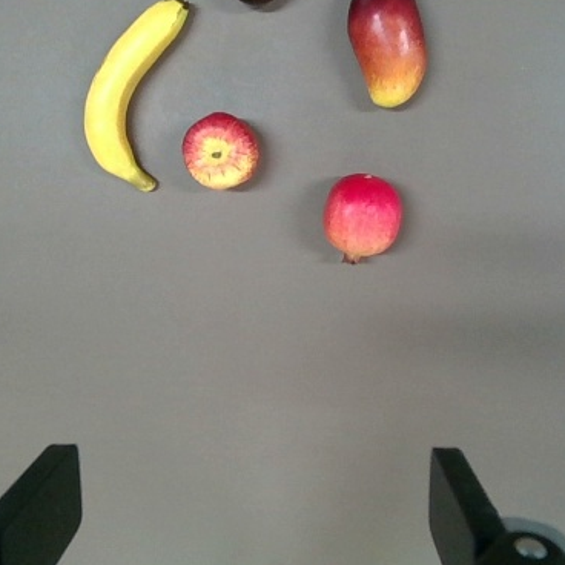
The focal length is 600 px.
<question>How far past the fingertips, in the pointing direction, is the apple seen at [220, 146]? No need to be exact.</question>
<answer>0.40 meters</answer>
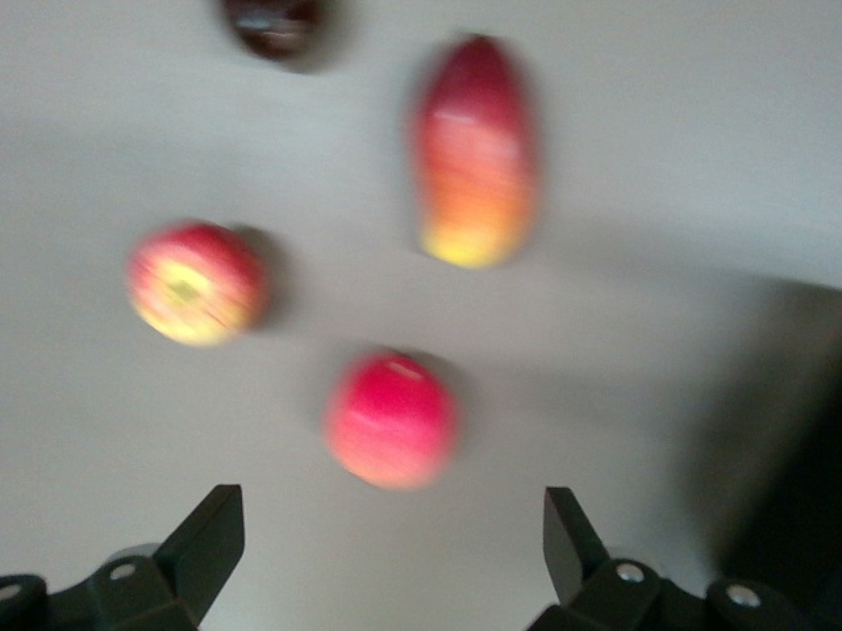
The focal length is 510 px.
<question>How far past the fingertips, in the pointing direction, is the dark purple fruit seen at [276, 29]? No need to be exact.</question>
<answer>0.12 meters</answer>
